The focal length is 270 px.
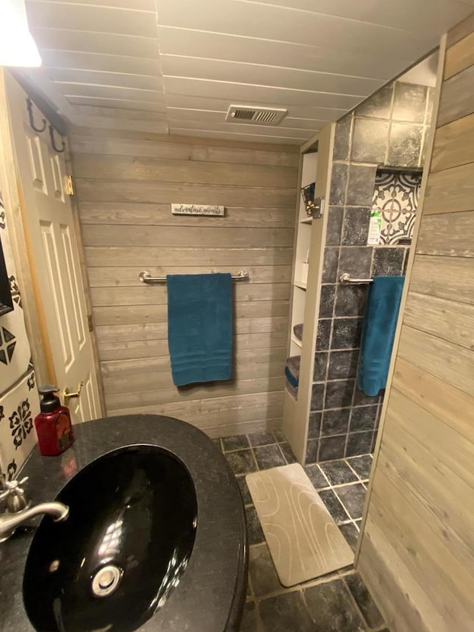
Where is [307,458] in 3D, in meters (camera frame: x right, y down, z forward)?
(0.47, 0.95, 1.83)

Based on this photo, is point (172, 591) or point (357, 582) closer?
point (172, 591)

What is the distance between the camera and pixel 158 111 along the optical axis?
1216 mm

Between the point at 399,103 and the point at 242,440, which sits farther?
the point at 242,440

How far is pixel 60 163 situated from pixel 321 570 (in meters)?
2.26

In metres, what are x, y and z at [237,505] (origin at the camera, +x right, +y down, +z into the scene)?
(0.00, 0.47, 0.68)

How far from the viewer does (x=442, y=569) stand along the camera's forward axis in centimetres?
82

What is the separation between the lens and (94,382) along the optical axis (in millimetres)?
1578

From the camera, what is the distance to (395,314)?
1.53 meters

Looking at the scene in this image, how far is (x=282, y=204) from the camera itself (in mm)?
1671

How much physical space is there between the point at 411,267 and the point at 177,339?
4.27 ft

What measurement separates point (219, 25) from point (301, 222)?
108 cm

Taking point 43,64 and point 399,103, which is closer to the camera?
point 43,64

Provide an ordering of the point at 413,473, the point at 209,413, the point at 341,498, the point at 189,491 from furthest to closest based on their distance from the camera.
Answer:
the point at 209,413 → the point at 341,498 → the point at 413,473 → the point at 189,491

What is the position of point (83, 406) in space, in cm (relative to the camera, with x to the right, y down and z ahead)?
(-73, 43, 129)

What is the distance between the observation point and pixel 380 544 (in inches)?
43.2

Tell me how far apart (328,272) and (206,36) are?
1068 mm

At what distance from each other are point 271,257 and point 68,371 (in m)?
1.26

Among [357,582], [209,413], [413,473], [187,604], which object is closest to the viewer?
[187,604]

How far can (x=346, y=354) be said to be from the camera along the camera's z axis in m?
1.64

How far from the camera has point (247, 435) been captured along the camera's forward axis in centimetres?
210

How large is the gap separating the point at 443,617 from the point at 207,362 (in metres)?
1.40

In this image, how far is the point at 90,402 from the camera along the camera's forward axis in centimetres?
143
